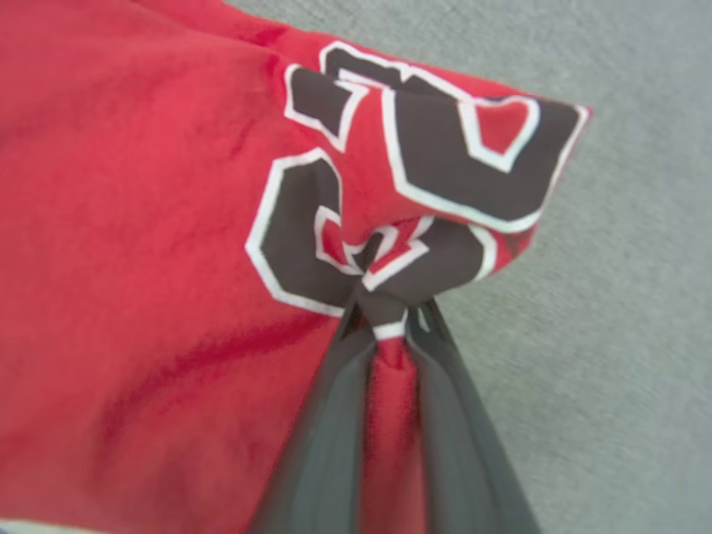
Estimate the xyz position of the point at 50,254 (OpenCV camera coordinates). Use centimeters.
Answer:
(-8.0, -0.3, 9.9)

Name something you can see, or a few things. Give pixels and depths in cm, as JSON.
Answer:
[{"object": "black-and-white lettering", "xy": [432, 149], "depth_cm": 7.1}, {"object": "garment", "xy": [98, 222], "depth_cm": 10.1}]

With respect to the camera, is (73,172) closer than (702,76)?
Yes

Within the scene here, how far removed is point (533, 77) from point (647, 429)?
0.167m

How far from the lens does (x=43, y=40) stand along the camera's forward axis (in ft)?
0.324

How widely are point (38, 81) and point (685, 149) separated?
25.1cm

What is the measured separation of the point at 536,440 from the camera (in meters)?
0.144

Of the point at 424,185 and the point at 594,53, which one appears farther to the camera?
the point at 594,53

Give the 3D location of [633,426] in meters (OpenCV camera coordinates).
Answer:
(0.127, 0.073, 0.154)

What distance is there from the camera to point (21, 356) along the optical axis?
0.099 m

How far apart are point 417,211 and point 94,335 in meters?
0.091

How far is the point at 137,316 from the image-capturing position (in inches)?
4.05

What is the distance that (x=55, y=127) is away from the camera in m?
0.098

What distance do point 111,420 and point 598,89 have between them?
0.700ft

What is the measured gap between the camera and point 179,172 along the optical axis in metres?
0.105

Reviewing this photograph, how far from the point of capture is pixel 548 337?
142mm

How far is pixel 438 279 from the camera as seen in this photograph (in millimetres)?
77

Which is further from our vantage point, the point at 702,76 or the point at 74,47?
the point at 702,76
